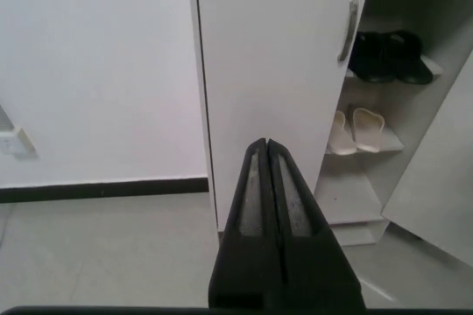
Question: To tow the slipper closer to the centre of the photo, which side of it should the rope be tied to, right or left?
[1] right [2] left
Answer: 2

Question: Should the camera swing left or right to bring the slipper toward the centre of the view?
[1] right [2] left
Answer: 1

